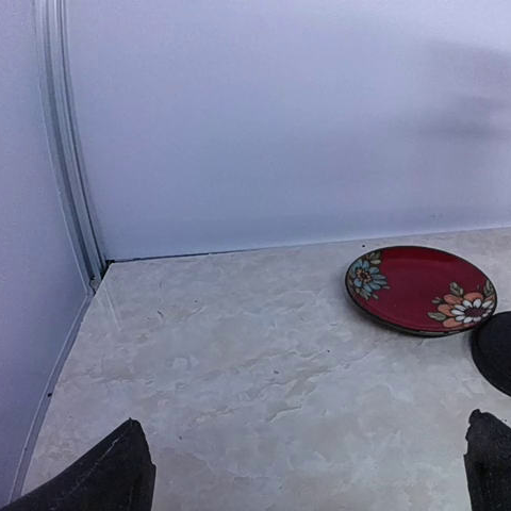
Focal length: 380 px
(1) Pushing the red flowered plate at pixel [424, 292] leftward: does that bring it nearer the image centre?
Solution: yes
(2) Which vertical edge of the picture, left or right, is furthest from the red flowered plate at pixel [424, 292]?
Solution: left
